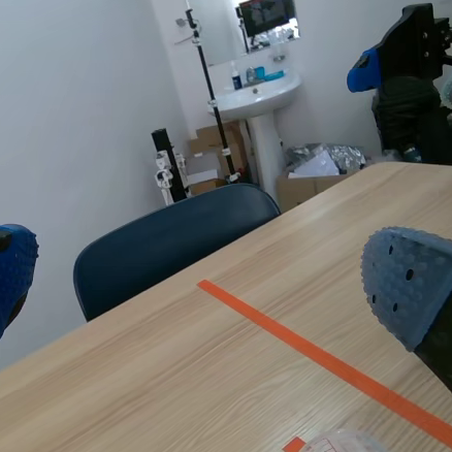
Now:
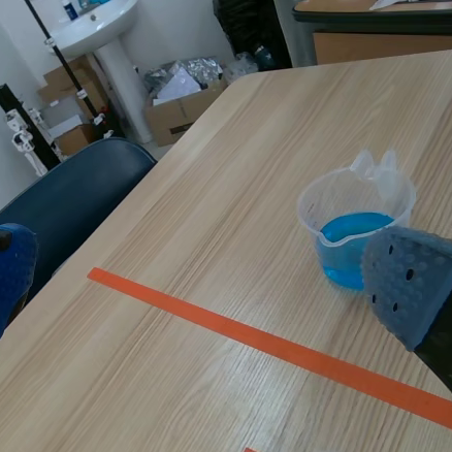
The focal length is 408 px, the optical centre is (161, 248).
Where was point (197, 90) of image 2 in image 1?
[335, 174]
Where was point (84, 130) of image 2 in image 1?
[217, 184]
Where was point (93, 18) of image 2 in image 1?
[255, 91]
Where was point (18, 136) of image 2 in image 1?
[160, 173]
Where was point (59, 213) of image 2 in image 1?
[187, 232]
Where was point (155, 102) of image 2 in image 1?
[290, 175]
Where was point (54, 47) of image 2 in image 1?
[214, 108]
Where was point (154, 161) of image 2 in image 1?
[279, 213]
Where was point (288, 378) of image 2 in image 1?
[350, 397]
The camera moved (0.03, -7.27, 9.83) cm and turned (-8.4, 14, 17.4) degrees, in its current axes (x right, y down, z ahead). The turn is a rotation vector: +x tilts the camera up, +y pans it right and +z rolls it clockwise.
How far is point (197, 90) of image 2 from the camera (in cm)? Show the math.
In image 1: (335, 174)
Lens distortion: small
Corrected for the turn = (335, 174) rotated by (8.4, -14, -17.4) degrees = (195, 84)
Parallax in y = 84 - 90 = -6 px, too small to triangulate
Depth by eye ≈ 214.8 cm
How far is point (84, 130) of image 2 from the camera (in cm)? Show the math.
In image 1: (217, 184)
Lens distortion: small
Corrected for the turn = (217, 184) rotated by (8.4, -14, -17.4) degrees = (86, 122)
Parallax in y = 122 - 130 = -8 px, too small to triangulate
Depth by eye ≈ 223.2 cm
